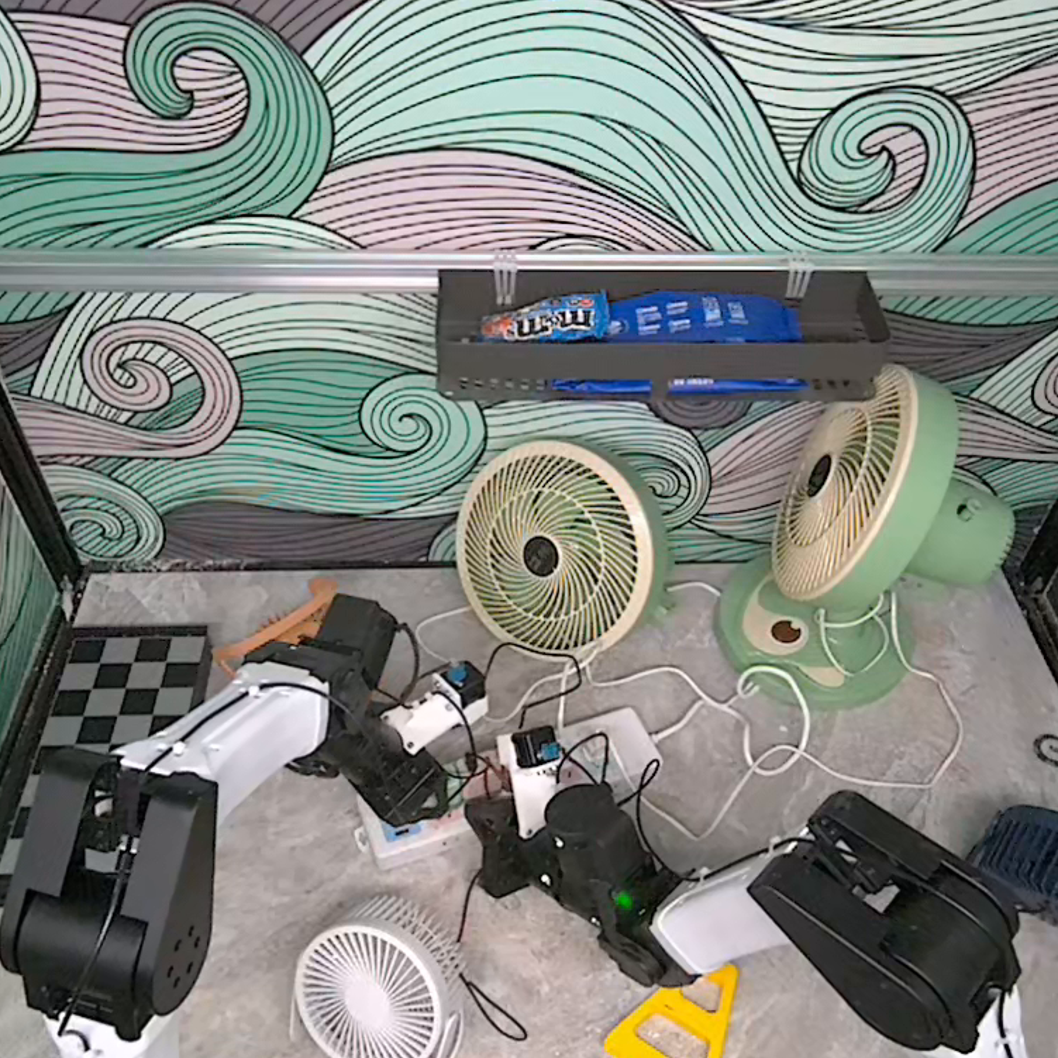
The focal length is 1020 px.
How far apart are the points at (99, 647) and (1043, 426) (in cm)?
105.8
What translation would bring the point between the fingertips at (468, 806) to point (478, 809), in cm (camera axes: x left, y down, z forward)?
-1.0, -0.1, -2.5
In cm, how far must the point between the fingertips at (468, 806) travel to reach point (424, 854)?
6.1
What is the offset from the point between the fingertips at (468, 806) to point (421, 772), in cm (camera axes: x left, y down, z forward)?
3.5, -4.6, -11.4
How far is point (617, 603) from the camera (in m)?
1.043
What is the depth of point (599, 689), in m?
1.121
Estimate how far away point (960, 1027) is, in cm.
54.7
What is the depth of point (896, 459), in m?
0.873
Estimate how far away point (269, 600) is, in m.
1.210
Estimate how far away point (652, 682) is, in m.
1.120
